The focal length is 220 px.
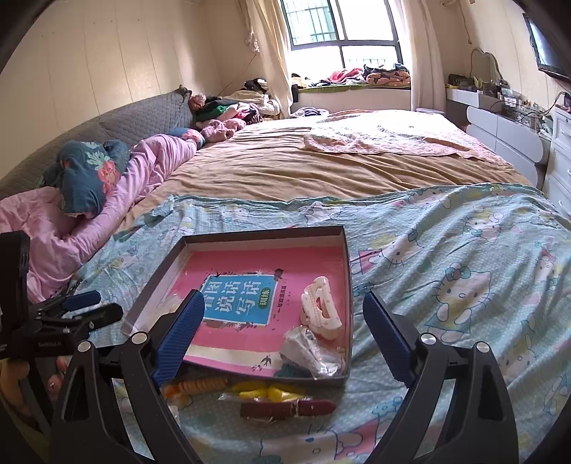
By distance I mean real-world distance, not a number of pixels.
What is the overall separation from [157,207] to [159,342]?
66.8 centimetres

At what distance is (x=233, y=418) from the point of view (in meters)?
0.164

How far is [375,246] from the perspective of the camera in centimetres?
32.1

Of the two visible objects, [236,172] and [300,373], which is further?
[236,172]

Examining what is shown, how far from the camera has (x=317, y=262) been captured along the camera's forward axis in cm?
32.7

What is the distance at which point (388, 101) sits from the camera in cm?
206.9

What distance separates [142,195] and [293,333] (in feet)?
3.056

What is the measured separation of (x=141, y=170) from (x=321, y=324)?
966 mm

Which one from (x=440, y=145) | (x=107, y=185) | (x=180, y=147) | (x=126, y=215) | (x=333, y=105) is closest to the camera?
(x=107, y=185)

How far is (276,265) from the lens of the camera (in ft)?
1.120

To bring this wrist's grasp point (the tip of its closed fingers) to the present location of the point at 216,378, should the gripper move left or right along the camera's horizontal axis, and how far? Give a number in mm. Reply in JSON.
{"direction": "left", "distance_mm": 75}

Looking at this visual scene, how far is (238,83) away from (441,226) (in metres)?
2.964

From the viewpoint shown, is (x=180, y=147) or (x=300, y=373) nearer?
(x=300, y=373)

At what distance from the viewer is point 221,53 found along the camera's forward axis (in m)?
2.124

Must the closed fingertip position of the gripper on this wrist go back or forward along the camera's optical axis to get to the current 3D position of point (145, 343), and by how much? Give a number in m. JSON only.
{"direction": "back", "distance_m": 0.062}

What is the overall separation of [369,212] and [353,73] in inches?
114.37

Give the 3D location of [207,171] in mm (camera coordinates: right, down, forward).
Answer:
(-326, -272, 872)

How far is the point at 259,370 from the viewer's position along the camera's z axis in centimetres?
20.8

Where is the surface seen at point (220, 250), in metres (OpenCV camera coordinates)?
(-0.118, 0.028, 0.398)

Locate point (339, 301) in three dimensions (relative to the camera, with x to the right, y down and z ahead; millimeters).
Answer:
(71, 83, 262)

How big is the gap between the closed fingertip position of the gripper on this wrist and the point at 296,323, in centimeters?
14.2

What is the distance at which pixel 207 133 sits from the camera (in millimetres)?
1474

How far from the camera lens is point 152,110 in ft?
4.706

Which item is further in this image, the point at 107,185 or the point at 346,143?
the point at 346,143

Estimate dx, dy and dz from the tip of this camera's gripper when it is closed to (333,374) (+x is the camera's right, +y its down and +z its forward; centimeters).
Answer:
(4.3, 8.7, 3.3)

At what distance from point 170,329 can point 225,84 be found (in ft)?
10.449

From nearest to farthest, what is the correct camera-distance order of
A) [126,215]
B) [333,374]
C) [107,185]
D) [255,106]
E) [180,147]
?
[333,374]
[107,185]
[126,215]
[180,147]
[255,106]
